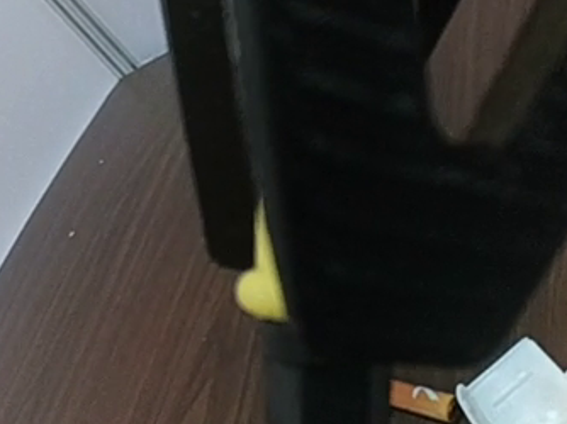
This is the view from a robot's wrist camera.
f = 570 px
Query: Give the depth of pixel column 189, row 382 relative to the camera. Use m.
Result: I'd say 0.296 m.
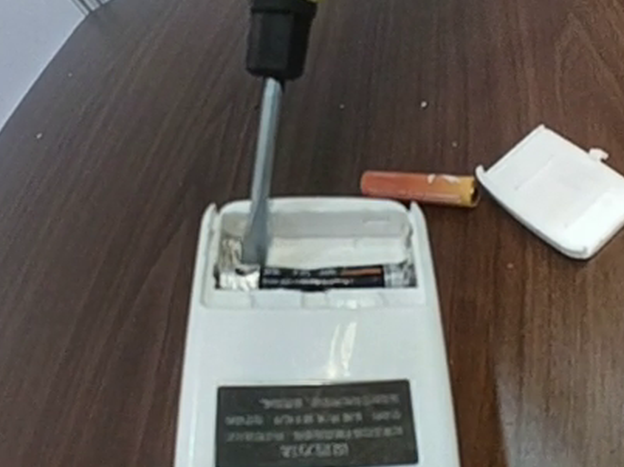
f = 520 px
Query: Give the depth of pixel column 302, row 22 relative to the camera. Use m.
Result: I'd say 0.110 m.
